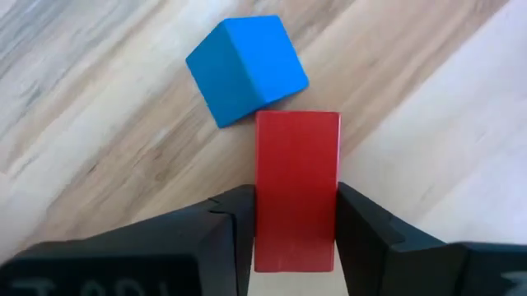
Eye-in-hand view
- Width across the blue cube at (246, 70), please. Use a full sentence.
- Edge to edge, the blue cube at (246, 70) spans 3.8 cm.
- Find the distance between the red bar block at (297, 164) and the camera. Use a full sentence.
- From where the picture was taken, the red bar block at (297, 164) is about 9.4 cm away.
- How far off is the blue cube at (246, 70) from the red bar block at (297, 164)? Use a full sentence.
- The estimated distance from the blue cube at (246, 70) to the red bar block at (297, 164) is 3.6 cm.
